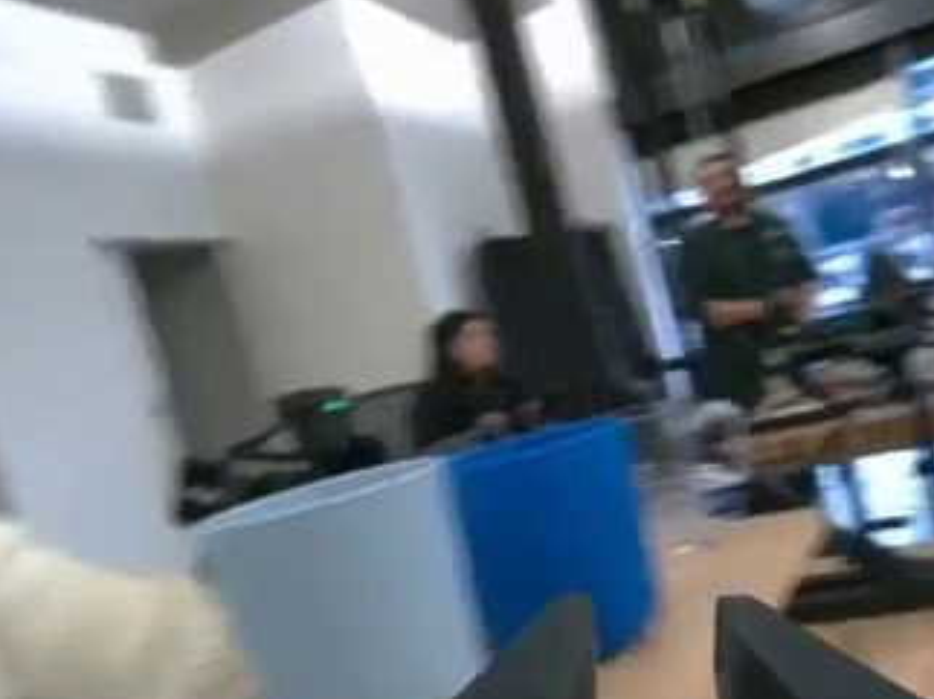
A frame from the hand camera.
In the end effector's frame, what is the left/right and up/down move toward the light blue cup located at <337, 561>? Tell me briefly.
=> You'd move 8 centimeters to the left and 6 centimeters down.
